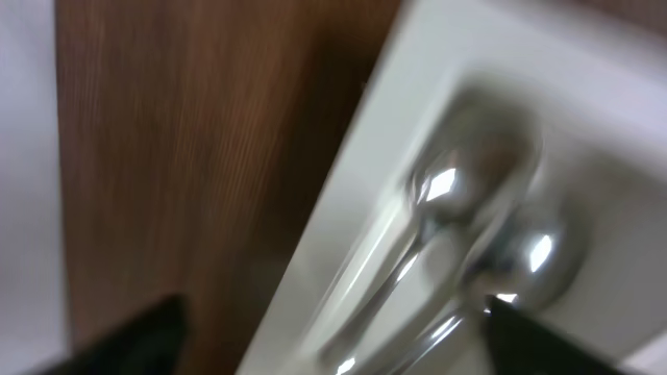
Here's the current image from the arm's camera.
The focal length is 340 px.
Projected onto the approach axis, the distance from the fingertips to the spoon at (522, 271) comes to 2 inches.
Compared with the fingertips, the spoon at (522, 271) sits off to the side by 4 inches to the right.
